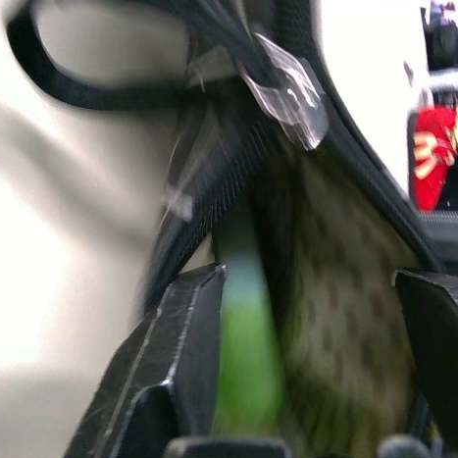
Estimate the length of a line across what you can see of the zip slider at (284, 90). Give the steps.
Physical size ≈ 1.5 cm
Edges: (263, 110), (310, 67)
Size in pixels = √((310 − 263)² + (110 − 67)²) = 64 px
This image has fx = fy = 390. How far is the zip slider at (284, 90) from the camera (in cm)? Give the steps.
Depth = focal length × physical size ÷ size in pixels = 390 × 1.5 ÷ 64 = 9.1 cm
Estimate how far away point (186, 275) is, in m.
0.091
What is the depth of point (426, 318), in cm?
8.6
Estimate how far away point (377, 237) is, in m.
0.111
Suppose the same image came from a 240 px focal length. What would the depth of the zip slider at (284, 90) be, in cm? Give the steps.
Depth = focal length × physical size ÷ size in pixels = 240 × 1.5 ÷ 64 = 5.6 cm
